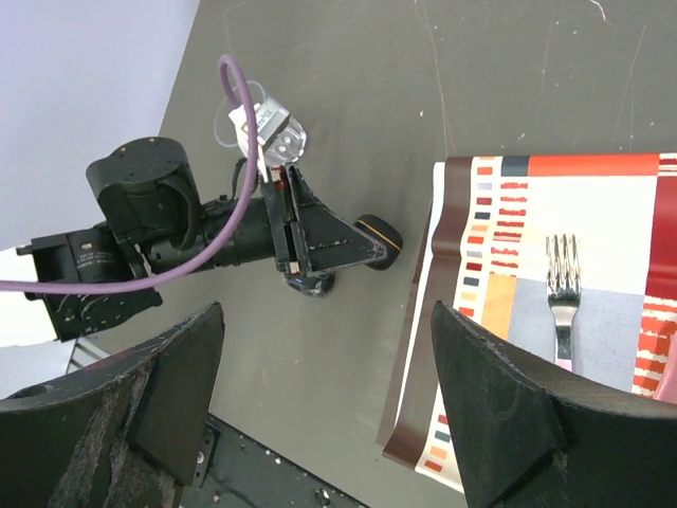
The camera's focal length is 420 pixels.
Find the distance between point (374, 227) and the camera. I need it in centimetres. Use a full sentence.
From where the picture was taken, point (374, 227) is about 39.6 cm away.
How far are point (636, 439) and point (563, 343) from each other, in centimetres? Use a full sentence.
Point (636, 439) and point (563, 343) sit about 31.6 cm from each other.
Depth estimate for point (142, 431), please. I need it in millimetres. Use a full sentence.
Point (142, 431) has a depth from the camera of 84 mm.
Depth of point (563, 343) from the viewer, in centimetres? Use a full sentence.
Looking through the camera, point (563, 343) is about 32.8 cm away.
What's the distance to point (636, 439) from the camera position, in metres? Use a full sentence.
The distance from the camera to point (636, 439) is 0.050 m.
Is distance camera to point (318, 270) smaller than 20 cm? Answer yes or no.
no
